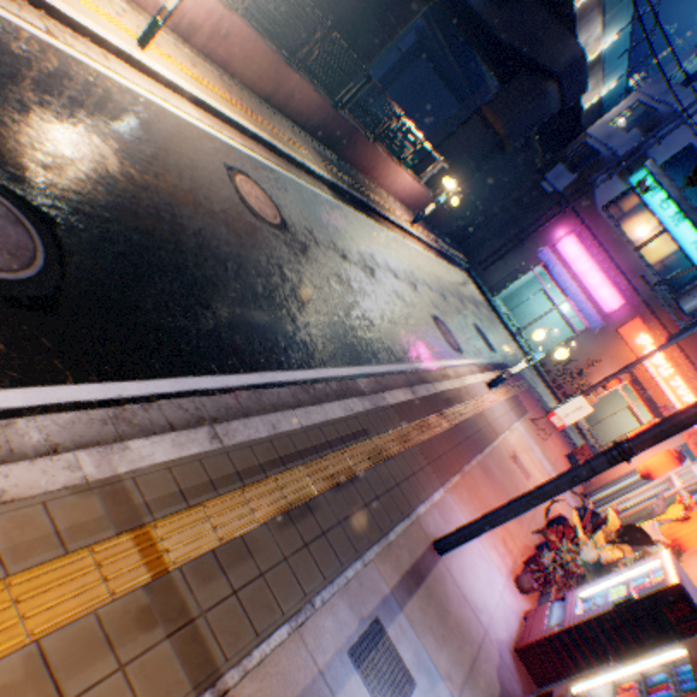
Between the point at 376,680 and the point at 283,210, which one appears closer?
the point at 376,680

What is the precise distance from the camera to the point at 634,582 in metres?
6.85

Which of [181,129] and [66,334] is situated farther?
[181,129]

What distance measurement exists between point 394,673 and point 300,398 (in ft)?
10.4

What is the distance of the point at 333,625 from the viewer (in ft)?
14.0

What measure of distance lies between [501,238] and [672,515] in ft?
82.6

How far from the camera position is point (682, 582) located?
236 inches

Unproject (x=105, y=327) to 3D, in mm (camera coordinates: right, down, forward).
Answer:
(-2080, -162, 4651)

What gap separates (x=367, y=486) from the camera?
244 inches

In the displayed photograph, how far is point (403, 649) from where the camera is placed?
4.83 meters

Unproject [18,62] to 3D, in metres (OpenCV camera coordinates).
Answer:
(-3.66, -3.12, 6.20)

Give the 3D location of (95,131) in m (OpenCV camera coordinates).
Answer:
(-3.02, -2.55, 6.65)

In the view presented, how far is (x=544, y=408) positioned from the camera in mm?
21618

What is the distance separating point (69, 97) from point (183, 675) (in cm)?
652

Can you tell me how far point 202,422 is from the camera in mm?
4864

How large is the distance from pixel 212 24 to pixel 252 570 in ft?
36.5

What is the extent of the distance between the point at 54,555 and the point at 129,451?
0.96 m

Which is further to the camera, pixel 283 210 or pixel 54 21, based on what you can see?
pixel 283 210

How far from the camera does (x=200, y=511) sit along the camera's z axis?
3.89m

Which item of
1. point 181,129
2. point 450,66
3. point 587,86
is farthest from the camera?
point 450,66

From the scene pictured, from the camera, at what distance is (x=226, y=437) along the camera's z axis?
4677 mm

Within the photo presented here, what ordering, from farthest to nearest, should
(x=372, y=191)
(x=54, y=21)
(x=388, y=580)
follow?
(x=372, y=191) > (x=54, y=21) > (x=388, y=580)

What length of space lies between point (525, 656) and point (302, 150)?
1215 cm
